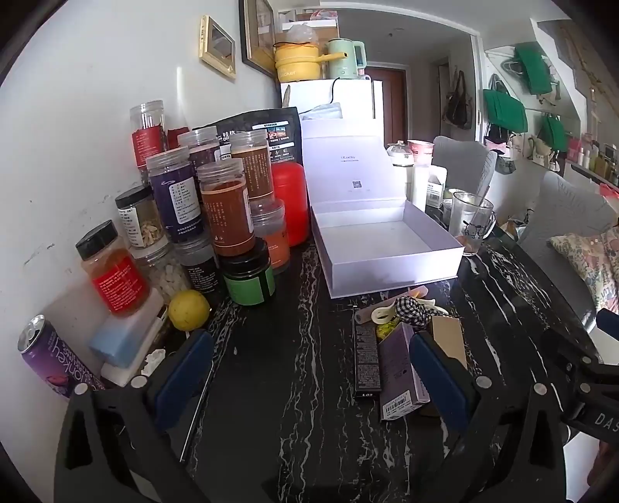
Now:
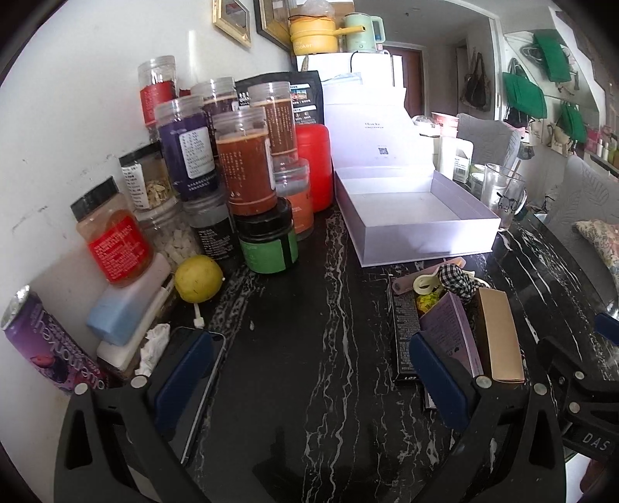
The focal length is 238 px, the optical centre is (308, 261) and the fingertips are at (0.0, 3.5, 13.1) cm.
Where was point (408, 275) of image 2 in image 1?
[373, 305]
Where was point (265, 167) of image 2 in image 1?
[244, 214]
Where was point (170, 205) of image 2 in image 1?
[162, 245]
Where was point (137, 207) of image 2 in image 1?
[132, 244]
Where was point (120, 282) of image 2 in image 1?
[121, 313]
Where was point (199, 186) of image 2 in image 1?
[187, 230]
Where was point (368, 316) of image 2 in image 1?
[334, 342]
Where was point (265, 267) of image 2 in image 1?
[246, 300]
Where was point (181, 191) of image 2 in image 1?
[172, 234]
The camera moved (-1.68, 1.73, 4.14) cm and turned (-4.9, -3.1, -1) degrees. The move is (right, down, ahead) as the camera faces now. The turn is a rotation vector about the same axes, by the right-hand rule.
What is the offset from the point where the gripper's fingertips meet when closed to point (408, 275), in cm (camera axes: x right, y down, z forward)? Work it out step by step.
Same point in image 1: (373, 305)
Lens distortion: too large to triangulate
Estimated depth ≈ 24.7 cm
Right of the camera ≈ 11.1 cm
Down from the camera ≈ 1.5 cm
From the fingertips = (right, down, depth) - fingertips = (11.1, 1.5, 24.7) - (0.0, 3.5, 13.1) = (11.1, -2.0, 11.6) cm
Between the fingers? no
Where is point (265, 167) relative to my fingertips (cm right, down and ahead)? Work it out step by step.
Same point in image 1: (244, 214)
Lens distortion: too large to triangulate
Estimated depth ≈ 23.5 cm
Right of the camera ≈ -4.5 cm
Down from the camera ≈ -10.0 cm
From the fingertips = (right, down, depth) - fingertips = (-4.5, -10.0, 23.5) - (0.0, 3.5, 13.1) = (-4.5, -13.5, 10.4) cm
Between the fingers? no
